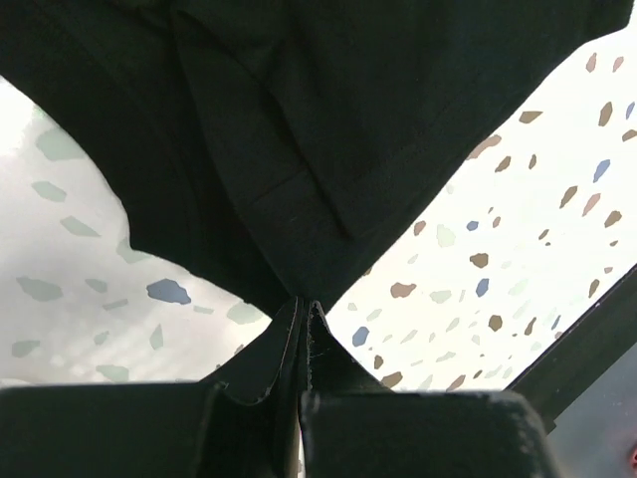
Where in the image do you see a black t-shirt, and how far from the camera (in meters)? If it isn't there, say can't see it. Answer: 328,130, 0.182m
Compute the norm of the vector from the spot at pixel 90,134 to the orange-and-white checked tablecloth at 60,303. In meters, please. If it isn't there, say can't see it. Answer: can't see it
